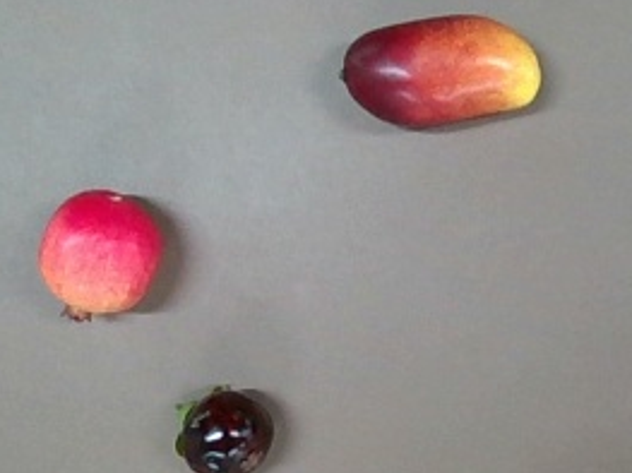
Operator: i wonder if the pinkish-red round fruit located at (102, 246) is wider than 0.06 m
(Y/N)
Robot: Y.
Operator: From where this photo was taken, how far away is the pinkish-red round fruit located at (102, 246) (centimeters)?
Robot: 57.4 cm.
